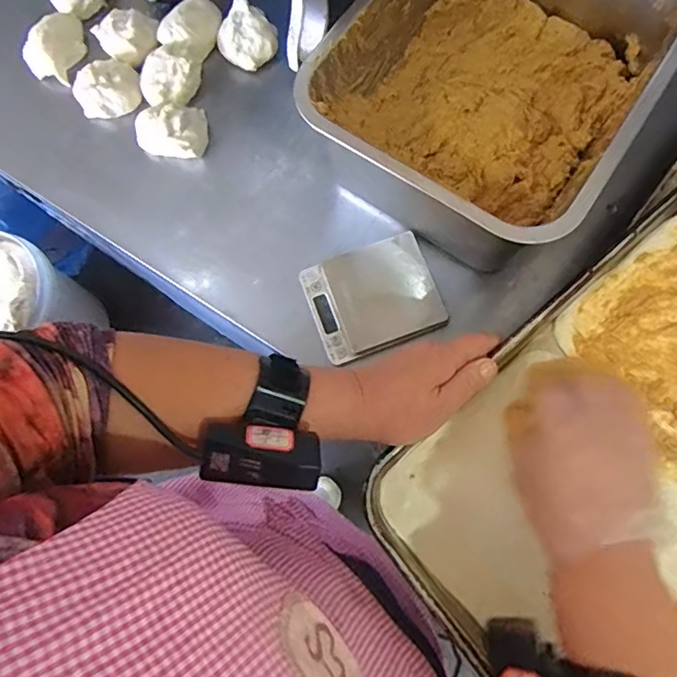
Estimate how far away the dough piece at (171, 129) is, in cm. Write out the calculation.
Opposite edges: (135, 132), (209, 132)
True size: about 8.3 cm
Apparent size = 209 - 135 = 74 px
Focal length: about 540 px
Depth = focal length * true size / apparent size = 540 * 8.3 / 74 = 60.6 cm
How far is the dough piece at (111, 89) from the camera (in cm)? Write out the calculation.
Opposite edges: (71, 89), (141, 89)
True size: about 8.1 cm
Apparent size = 141 - 71 = 70 px
Depth = focal length * true size / apparent size = 540 * 8.1 / 70 = 62.5 cm
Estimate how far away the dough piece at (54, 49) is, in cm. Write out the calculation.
Opposite edges: (63, 13), (63, 85)
True size: about 8.7 cm
Apparent size = 85 - 13 = 72 px
Depth = focal length * true size / apparent size = 540 * 8.7 / 72 = 65.2 cm
